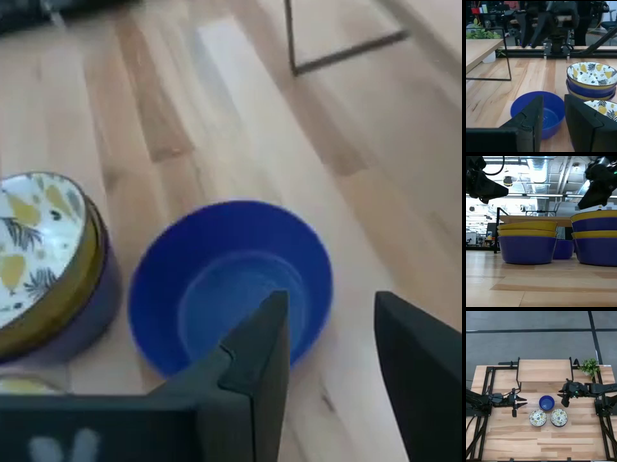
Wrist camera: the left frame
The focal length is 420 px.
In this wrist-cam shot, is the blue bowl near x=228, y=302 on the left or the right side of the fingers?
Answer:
In the photo, the blue bowl near x=228, y=302 is found to the left of the gripper.
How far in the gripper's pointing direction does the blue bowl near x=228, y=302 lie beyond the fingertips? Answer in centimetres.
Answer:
The approach-axis offset between the TCP and the blue bowl near x=228, y=302 is 15.3 cm.
